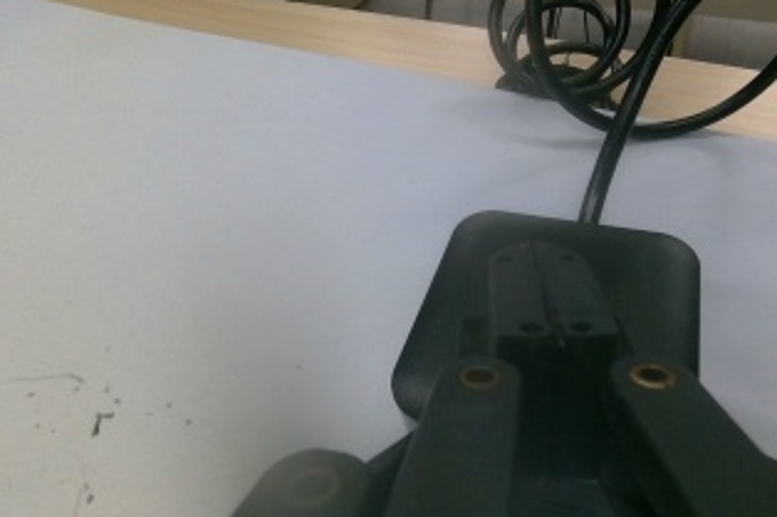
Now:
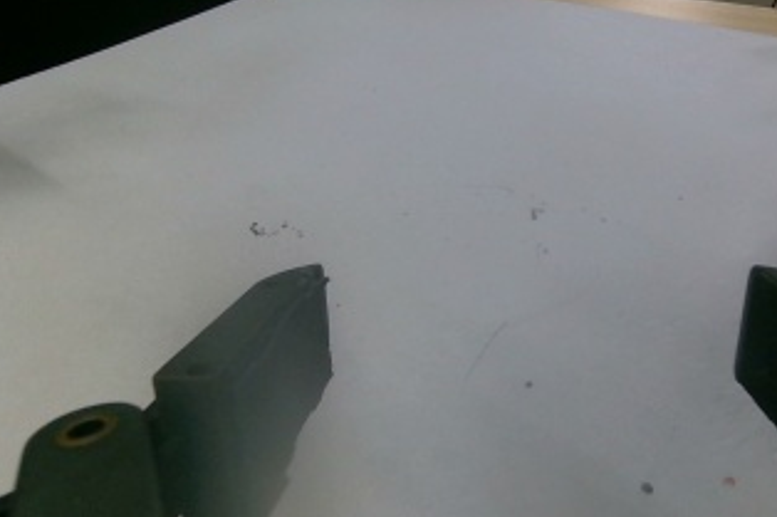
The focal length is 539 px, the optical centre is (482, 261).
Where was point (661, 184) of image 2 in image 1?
[281, 343]
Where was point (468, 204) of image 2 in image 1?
[13, 414]
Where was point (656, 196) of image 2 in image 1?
[269, 366]
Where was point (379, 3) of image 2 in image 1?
[16, 50]
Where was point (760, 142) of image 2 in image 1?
[416, 255]
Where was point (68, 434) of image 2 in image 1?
on the gripper
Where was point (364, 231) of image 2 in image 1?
out of view
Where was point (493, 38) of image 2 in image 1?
[147, 103]
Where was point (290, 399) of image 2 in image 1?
on the gripper
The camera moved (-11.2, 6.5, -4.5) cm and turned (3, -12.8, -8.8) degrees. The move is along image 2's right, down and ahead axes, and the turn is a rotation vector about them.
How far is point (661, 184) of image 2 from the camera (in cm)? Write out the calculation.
In image 1: (281, 343)
Lens distortion: small
With the camera's turn undone = (281, 343) rotated by (-3, 12.8, 8.8) degrees = (397, 345)
Disparity in x = 397 − 661 = -264 px
Pixels from centre = 397 − 482 = -85 px
Depth = (focal length × move right − pixels from centre × move ahead) ÷ disparity = (539 × (-11.2) − (-85) × (-4.5)) ÷ (-264) = (-6036.8 − 382.5) ÷ (-264) = -6419.3 ÷ (-264) = 24.3 cm
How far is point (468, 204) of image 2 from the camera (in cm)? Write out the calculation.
In image 1: (13, 414)
Lens distortion: small
With the camera's turn undone = (13, 414) rotated by (-3, 12.8, 8.8) degrees = (172, 364)
Disparity in x = 172 − 468 = -296 px
Pixels from centre = 172 − 482 = -310 px
Depth = (focal length × move right − pixels from centre × move ahead) ÷ disparity = (539 × (-11.2) − (-310) × (-4.5)) ÷ (-296) = (-6036.8 − 1395) ÷ (-296) = -7431.8 ÷ (-296) = 25.1 cm
